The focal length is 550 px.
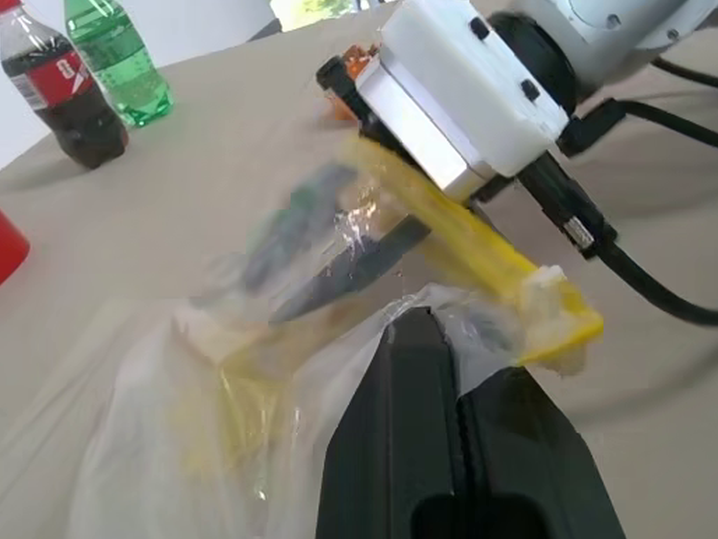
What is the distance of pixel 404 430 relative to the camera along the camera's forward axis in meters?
0.064

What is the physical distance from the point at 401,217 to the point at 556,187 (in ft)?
0.138

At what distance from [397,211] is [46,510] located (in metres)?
0.184

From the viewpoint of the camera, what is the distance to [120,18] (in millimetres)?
541

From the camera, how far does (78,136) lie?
516mm

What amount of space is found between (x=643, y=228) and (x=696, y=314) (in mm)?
62

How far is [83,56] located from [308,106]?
0.819 feet

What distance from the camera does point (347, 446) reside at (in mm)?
65

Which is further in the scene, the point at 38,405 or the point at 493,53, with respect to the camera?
the point at 38,405

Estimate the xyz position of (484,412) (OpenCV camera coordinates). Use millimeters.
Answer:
(16, 18, 67)

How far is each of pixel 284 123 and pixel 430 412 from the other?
1.376ft

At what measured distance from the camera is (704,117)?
0.810 feet

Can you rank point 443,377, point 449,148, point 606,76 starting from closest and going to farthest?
point 443,377 → point 449,148 → point 606,76

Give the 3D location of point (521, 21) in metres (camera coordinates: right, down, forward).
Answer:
(0.053, -0.080, 0.176)

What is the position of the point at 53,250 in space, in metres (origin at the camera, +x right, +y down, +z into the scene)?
(-0.232, -0.014, 0.423)

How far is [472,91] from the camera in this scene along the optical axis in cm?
13.6

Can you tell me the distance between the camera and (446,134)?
14.0 cm

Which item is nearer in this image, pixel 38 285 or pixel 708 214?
pixel 708 214

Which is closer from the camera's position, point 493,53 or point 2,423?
point 493,53

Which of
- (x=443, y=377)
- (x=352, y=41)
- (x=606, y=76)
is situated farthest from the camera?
(x=352, y=41)

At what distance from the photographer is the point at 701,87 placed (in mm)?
267

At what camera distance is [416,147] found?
142 millimetres

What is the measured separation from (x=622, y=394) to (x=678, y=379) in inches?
0.66
